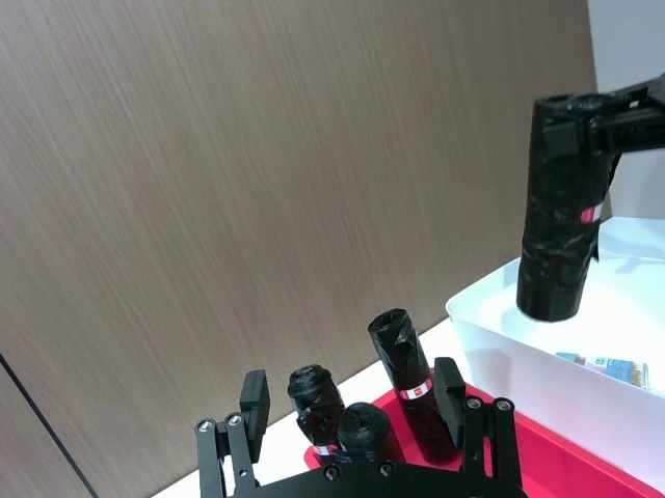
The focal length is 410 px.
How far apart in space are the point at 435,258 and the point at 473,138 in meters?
0.204

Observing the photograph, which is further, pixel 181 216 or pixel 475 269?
pixel 475 269

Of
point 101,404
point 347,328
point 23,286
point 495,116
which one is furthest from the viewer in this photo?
point 495,116

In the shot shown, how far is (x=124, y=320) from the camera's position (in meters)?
0.473

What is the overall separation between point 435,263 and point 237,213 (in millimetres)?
328

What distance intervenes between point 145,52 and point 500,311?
53.4 centimetres

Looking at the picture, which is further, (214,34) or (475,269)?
(475,269)

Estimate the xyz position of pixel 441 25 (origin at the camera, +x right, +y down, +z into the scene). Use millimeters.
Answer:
(160, -327, 608)

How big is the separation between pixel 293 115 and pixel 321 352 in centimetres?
33.1

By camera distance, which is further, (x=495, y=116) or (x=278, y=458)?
(x=495, y=116)

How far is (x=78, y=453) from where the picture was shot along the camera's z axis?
46.6 centimetres

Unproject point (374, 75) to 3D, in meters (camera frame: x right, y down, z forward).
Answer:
(0.057, -0.236, 0.573)

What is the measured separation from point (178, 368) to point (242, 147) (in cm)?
28.6

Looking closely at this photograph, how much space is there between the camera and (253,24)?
49.7 centimetres

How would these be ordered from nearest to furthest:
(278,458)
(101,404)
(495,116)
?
(101,404) → (278,458) → (495,116)

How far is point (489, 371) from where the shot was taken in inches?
18.05

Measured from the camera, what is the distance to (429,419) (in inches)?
15.72

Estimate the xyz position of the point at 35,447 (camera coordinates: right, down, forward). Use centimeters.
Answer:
(-32.9, 22.5, 44.7)

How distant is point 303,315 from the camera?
0.572 metres

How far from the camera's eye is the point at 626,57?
0.713 m

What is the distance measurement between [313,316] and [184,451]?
23.7 cm

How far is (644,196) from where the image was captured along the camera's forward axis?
76.6 cm

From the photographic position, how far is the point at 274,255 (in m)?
0.544
